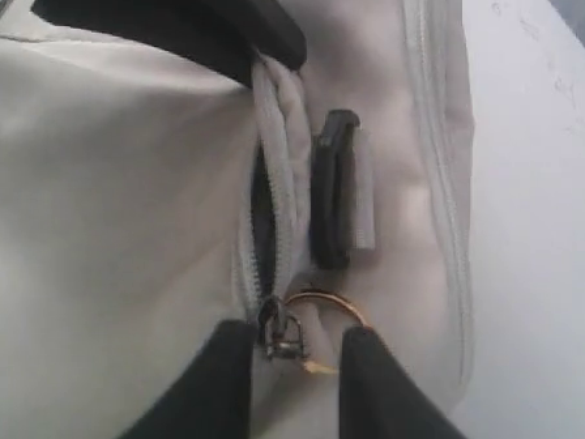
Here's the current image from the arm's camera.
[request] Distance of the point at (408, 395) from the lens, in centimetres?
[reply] 9.2 centimetres
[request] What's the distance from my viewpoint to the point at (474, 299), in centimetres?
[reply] 35.9 centimetres
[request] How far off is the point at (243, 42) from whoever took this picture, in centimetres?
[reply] 19.3 centimetres
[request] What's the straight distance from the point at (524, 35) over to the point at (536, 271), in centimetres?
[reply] 16.1 centimetres
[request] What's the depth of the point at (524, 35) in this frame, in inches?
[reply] 16.7 inches
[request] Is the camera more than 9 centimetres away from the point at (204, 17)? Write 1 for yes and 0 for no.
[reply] 1
